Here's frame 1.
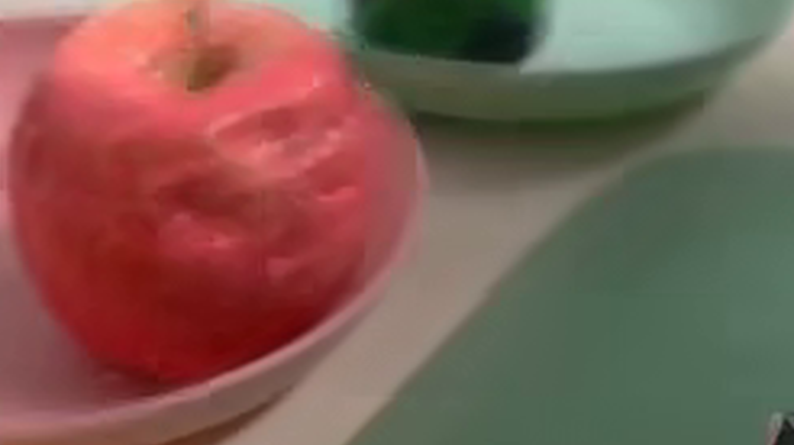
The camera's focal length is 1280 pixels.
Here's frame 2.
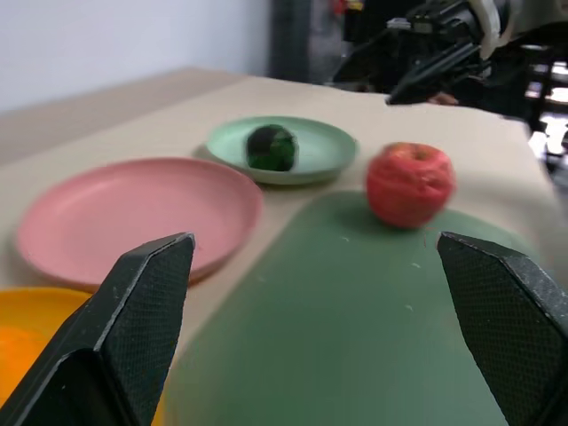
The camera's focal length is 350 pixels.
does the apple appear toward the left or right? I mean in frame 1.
Left

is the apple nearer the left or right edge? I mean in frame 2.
Right

